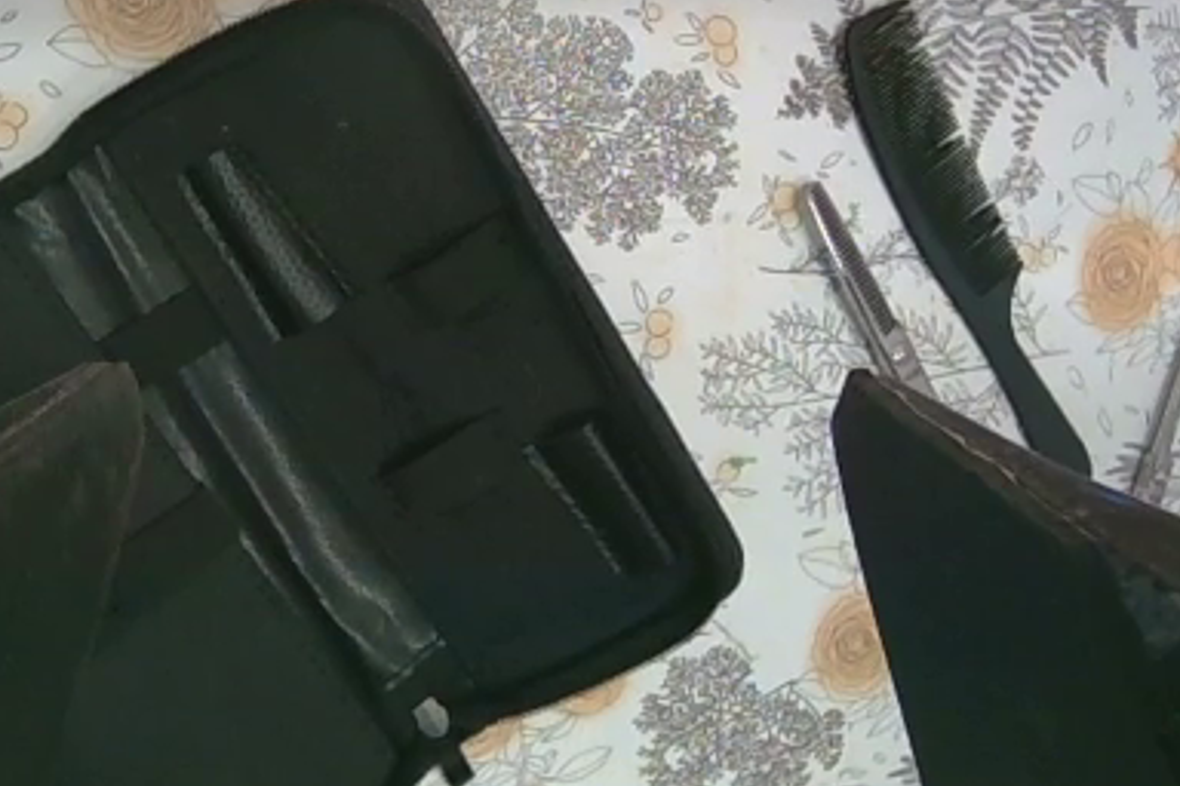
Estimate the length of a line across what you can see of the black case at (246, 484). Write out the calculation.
Actual size: about 22.5 cm
Edges: (19, 172), (458, 775)
Size in pixels = sqrt((458 - 19)^2 + (775 - 172)^2) = 746 px
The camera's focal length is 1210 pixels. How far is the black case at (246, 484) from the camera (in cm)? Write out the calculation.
Distance = focal length * actual size / size in pixels = 1210 * 22.5 / 746 = 36.5 cm
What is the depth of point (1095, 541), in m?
0.090
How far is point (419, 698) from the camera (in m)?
0.365
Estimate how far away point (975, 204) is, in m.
0.427
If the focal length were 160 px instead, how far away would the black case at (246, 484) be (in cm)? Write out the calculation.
Distance = focal length * actual size / size in pixels = 160 * 22.5 / 746 = 4.8 cm
